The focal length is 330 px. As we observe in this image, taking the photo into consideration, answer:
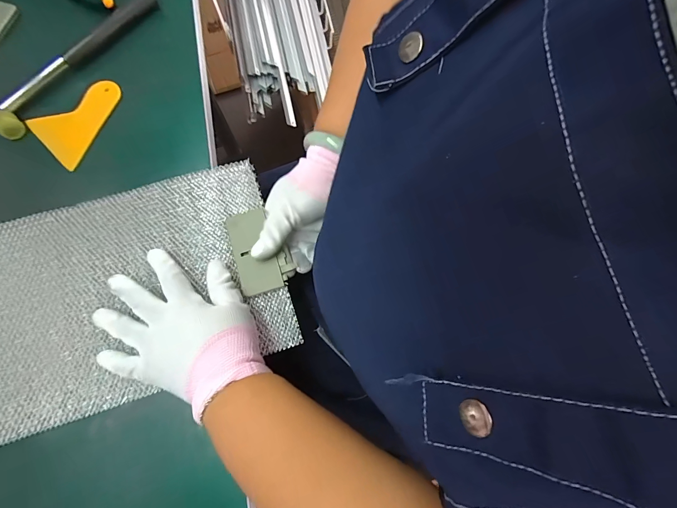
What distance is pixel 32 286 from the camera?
0.325 meters

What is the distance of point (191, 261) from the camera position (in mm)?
334

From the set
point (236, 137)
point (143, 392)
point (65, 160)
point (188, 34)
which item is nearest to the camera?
point (143, 392)

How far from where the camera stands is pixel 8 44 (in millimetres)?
398

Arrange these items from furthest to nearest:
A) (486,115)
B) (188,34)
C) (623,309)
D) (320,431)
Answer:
(188,34), (320,431), (486,115), (623,309)

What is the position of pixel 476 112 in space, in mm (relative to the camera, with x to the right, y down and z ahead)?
(60, -62, 145)

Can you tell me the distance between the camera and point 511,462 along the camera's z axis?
127mm

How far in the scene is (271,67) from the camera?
56.2 centimetres

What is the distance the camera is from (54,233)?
1.097 feet

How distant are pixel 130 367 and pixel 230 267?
120mm

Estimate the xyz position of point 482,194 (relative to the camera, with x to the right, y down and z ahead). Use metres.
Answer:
(0.063, -0.026, 0.145)

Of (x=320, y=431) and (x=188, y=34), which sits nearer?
(x=320, y=431)

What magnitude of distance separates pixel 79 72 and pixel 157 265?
262 mm

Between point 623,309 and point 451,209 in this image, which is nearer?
point 623,309

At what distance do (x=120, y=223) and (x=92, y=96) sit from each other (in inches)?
6.44

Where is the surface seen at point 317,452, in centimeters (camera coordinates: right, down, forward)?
(-1.4, 13.2, 22.2)

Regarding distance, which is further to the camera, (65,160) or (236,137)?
(236,137)

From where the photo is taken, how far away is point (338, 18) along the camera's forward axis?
0.798 m

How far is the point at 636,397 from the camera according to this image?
101 millimetres

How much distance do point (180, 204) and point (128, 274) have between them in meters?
0.086

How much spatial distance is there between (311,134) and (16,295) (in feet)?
1.069

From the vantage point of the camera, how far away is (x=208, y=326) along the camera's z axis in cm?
27.7

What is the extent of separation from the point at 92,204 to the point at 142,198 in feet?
0.163
